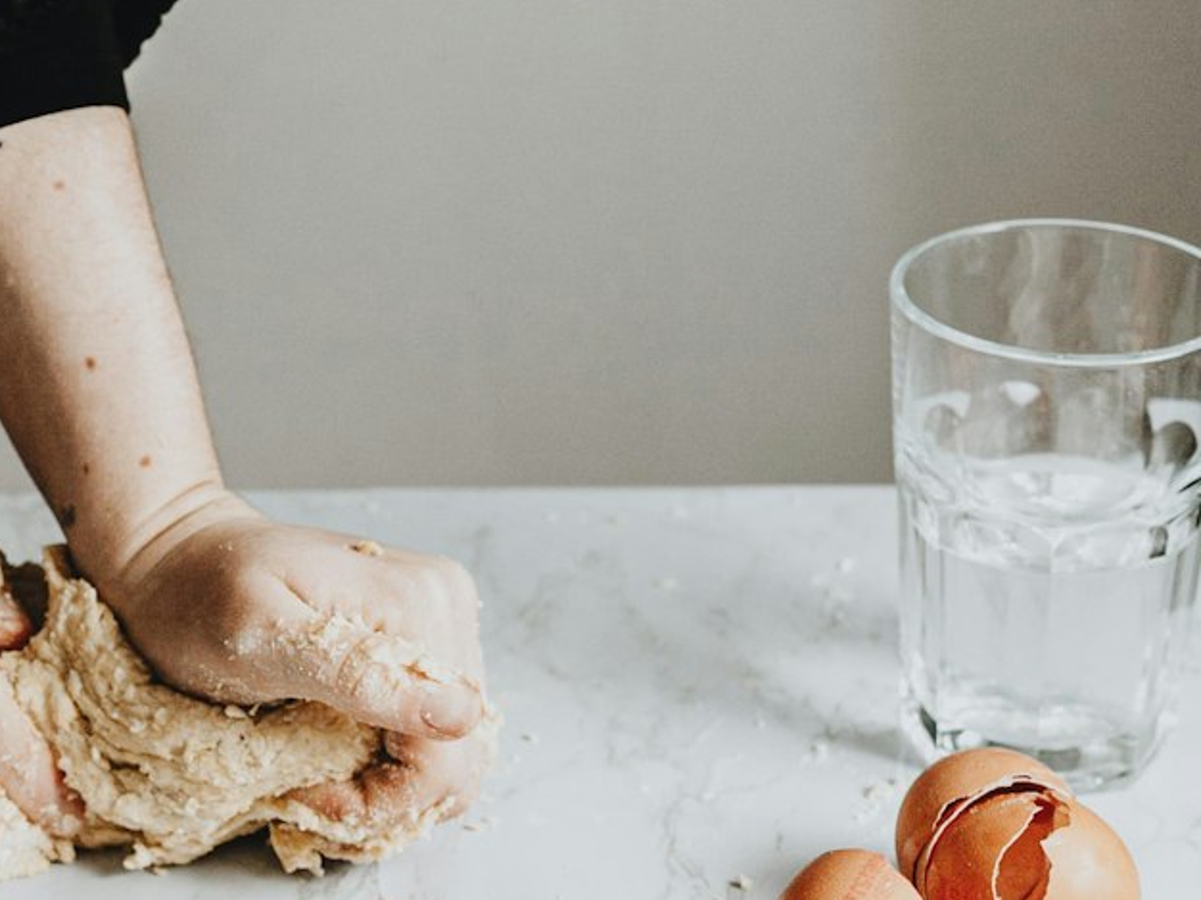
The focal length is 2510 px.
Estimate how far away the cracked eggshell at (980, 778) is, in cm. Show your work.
Opposite edges: (897, 866), (1053, 771)
Actual size ≈ 5.6 cm
Size in pixels = √((1053 - 897)² + (866 - 771)²) = 183 px
Distance = focal length · actual size / size in pixels = 2510 · 5.6 / 183 = 76.8 cm
